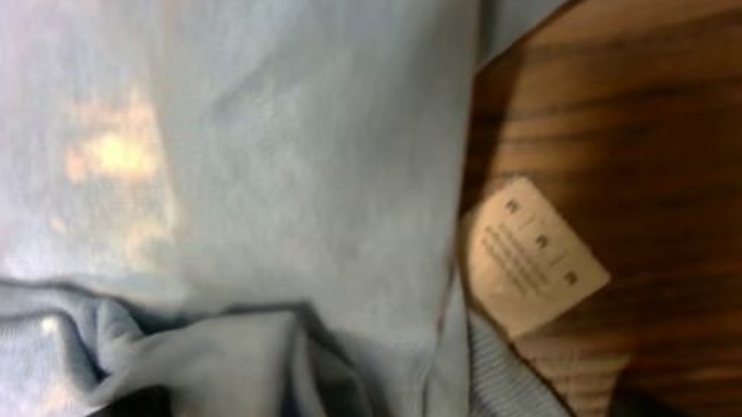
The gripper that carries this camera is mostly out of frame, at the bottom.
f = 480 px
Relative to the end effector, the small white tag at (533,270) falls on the right.
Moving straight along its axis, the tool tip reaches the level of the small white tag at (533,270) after 10 mm.
